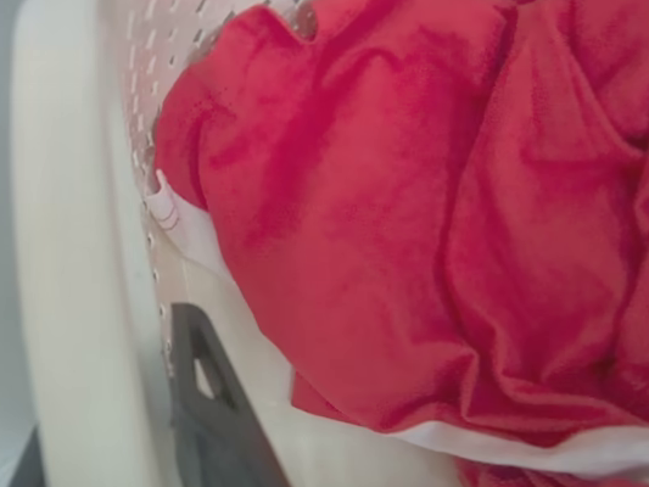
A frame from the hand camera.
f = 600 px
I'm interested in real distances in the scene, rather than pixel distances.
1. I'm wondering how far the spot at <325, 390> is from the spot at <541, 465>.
About 61 mm apart.
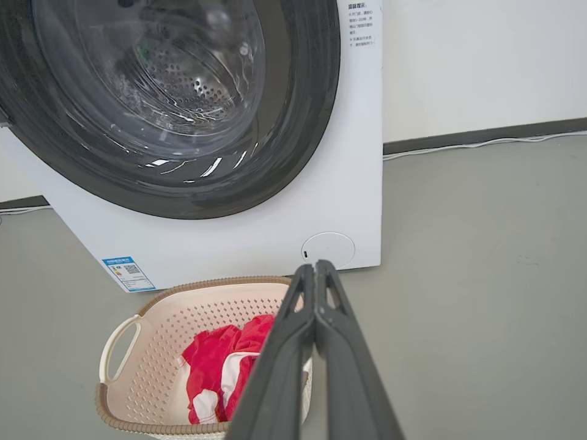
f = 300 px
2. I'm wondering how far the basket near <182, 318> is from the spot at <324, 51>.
About 498 mm apart.
